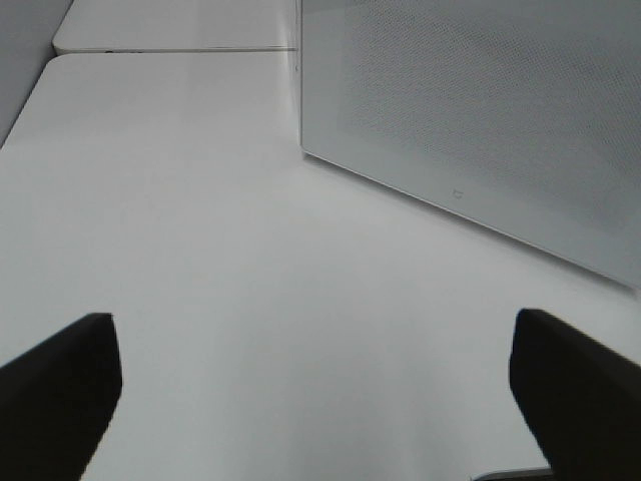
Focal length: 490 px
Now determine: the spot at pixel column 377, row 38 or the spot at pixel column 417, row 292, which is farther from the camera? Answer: the spot at pixel column 417, row 292
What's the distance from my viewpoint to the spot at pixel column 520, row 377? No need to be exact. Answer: around 0.12 metres
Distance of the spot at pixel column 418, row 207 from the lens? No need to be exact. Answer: around 0.49 metres
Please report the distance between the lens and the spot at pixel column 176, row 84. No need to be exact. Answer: around 0.62 metres
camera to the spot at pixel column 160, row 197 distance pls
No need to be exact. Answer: around 0.50 metres
